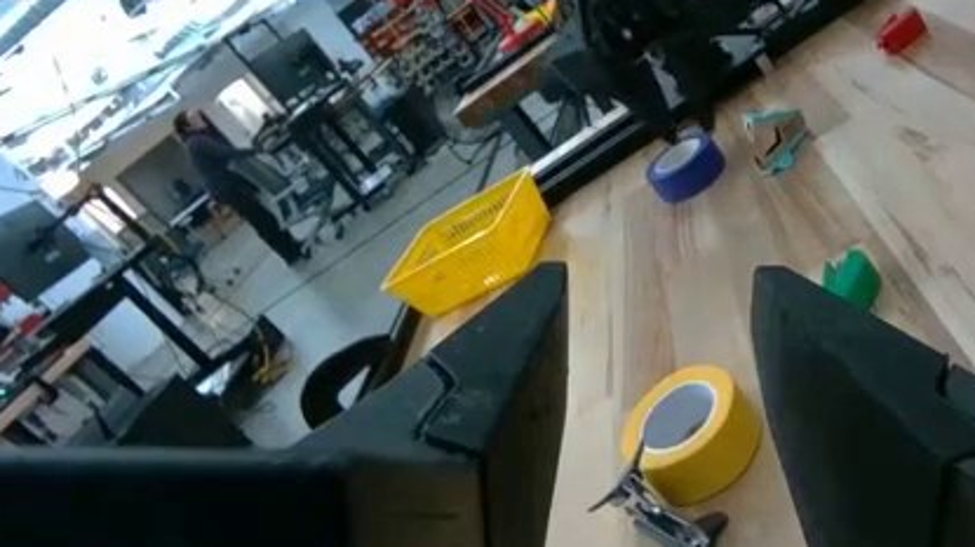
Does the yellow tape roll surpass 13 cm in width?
no
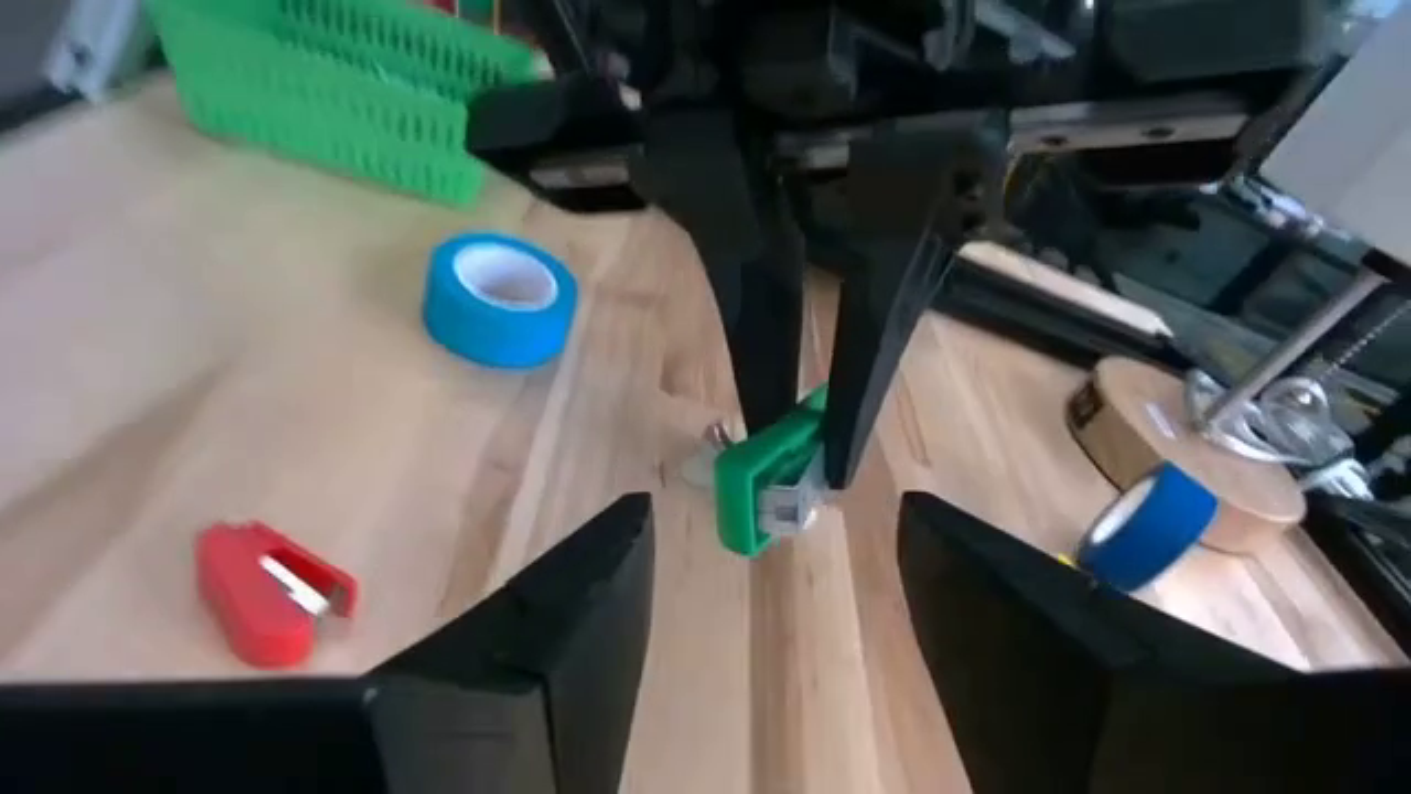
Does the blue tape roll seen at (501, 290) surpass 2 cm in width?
yes
